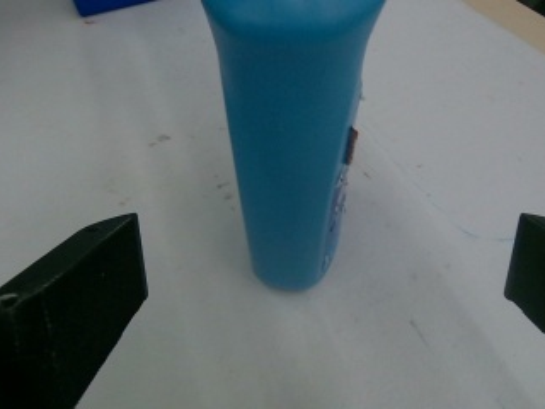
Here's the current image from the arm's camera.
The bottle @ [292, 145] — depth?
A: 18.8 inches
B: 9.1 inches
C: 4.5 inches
C
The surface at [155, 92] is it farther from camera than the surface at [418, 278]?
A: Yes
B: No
A
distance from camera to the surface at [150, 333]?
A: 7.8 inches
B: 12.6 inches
A
